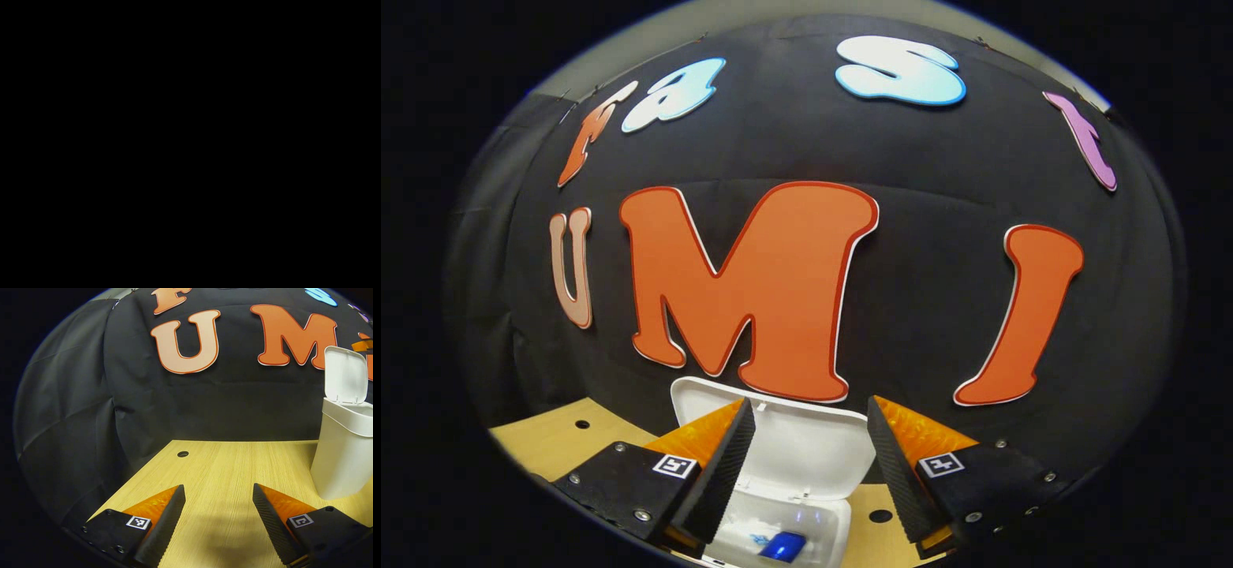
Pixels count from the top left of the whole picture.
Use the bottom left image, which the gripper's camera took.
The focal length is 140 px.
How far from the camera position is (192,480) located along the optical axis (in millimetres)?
440

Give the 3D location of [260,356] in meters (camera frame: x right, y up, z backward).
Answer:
(0.230, 0.277, -0.356)

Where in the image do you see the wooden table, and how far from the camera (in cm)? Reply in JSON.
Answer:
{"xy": [222, 473], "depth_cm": 43.9}

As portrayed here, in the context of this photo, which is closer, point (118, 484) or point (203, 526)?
point (203, 526)

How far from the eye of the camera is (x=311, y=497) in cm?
21.4

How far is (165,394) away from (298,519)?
1.947 ft

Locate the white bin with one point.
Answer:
(349, 452)

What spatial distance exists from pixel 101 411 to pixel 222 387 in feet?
1.695

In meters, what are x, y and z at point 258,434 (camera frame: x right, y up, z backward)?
(0.309, -0.036, -0.536)

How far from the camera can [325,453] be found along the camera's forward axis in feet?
0.696

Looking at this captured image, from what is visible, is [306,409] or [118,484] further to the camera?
[118,484]

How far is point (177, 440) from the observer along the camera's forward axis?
0.710 metres

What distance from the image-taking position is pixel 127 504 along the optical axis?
0.362 m

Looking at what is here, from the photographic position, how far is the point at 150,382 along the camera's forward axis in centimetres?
55.6

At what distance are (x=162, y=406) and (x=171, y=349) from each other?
0.924ft

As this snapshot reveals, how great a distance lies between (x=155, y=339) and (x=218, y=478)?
64.1cm

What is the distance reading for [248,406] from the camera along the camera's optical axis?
18.95 inches

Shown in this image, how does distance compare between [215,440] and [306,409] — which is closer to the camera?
[306,409]

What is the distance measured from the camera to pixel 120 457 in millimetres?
624
